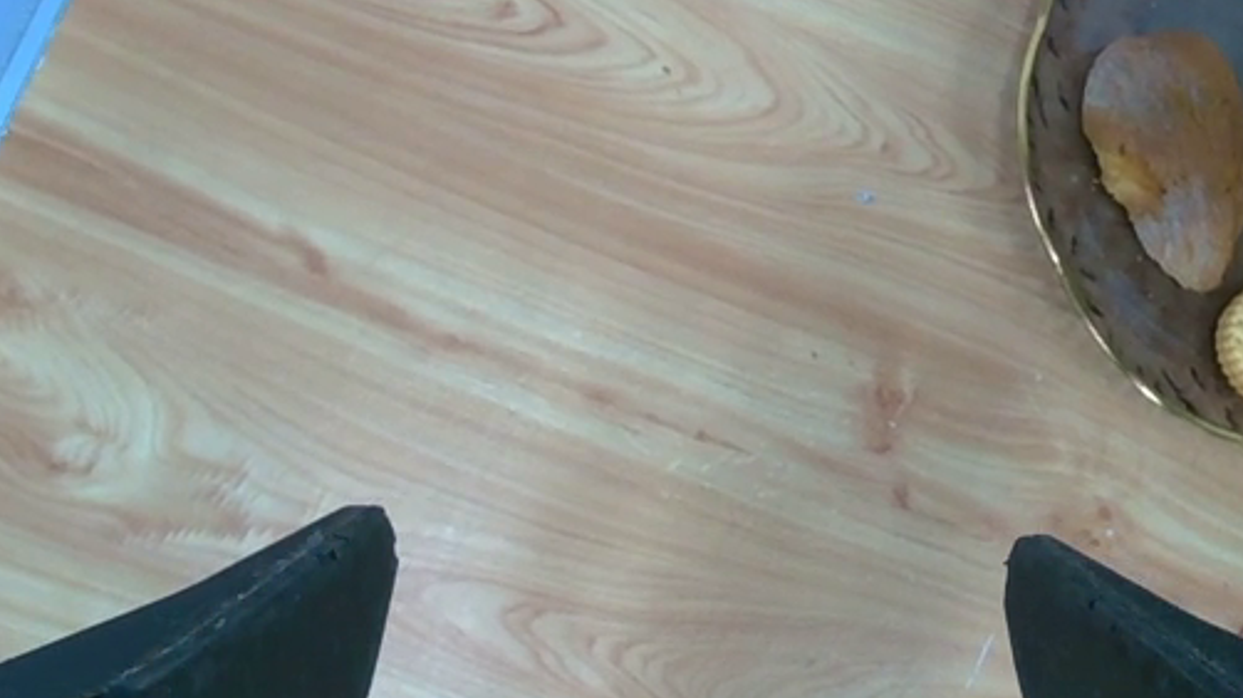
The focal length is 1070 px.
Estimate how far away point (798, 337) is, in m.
0.391
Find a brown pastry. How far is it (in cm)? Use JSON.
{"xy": [1167, 129], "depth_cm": 38.8}
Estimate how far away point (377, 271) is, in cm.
37.5
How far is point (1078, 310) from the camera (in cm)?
37.1
